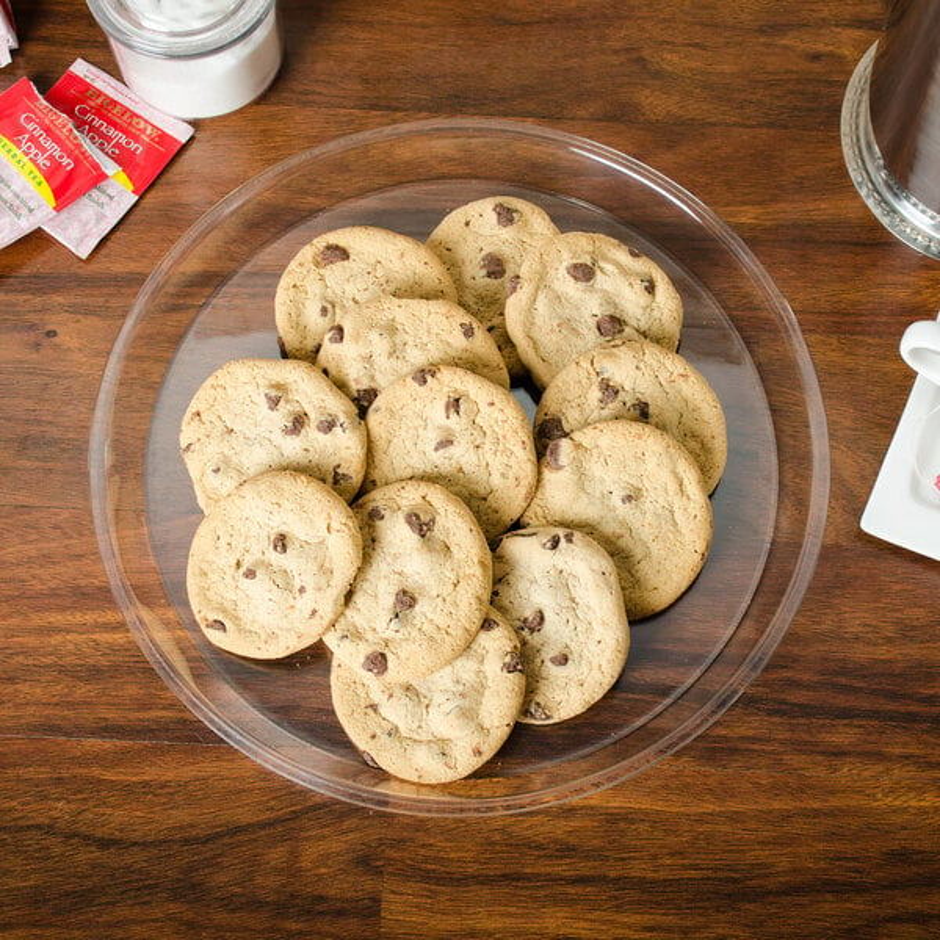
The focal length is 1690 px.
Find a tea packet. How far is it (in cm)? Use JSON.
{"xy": [118, 143], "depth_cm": 78.5}
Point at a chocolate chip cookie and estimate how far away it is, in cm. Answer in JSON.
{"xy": [412, 583], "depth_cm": 67.5}
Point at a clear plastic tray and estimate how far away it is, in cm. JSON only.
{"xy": [411, 201], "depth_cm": 77.5}
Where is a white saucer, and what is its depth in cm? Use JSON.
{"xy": [904, 488], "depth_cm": 73.1}
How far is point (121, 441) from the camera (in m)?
0.74
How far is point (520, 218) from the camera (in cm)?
74.2
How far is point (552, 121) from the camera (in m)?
0.80
